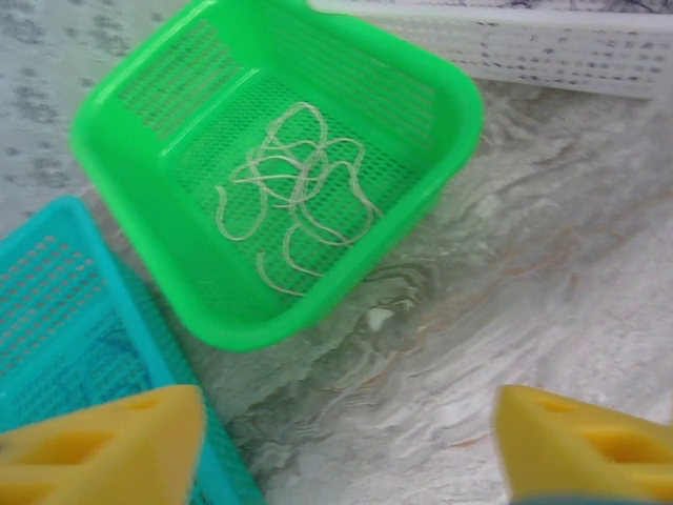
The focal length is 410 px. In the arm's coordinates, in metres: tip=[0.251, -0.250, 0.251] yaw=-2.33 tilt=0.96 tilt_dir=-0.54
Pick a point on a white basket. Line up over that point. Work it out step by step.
White basket: at (611, 53)
Spot straight below the gripper: (446, 450)
Gap right in the picture ≈ 0.154 m
Gap up in the picture ≈ 0.258 m
Picture right, in the arm's axes = (cos(yaw), sin(yaw)) = (cos(-2.33), sin(-2.33)) = (-0.688, -0.725)
Picture up, in the arm's axes = (-sin(yaw), cos(yaw)) = (0.725, -0.688)
Move = gap right × picture right + gap up × picture up = 0.154 × (-0.688, -0.725) + 0.258 × (0.725, -0.688) = (0.081, -0.289) m
Target = tip + move = (0.251, -0.250) + (0.081, -0.289) = (0.332, -0.539) m
Length of the move = √(0.081² + (-0.289)²) = 0.300 m
Already lined up (within 0.02 m)? 0.300 ≥ 0.02, so no
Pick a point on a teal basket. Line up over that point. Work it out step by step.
Teal basket: at (87, 341)
Spot straight below the gripper: (446, 450)
Gap right in the picture ≈ -0.349 m
Gap up in the picture ≈ 0.102 m
Picture right, in the arm's axes = (cos(yaw), sin(yaw)) = (cos(-2.33), sin(-2.33)) = (-0.688, -0.725)
Picture up, in the arm's axes = (-sin(yaw), cos(yaw)) = (0.725, -0.688)
Move = gap right × picture right + gap up × picture up = -0.349 × (-0.688, -0.725) + 0.102 × (0.725, -0.688) = (0.314, 0.183) m
Target = tip + move = (0.251, -0.250) + (0.314, 0.183) = (0.565, -0.067) m
Length of the move = √(0.314² + 0.183²) = 0.363 m
Already lined up (within 0.02 m)? 0.363 ≥ 0.02, so no
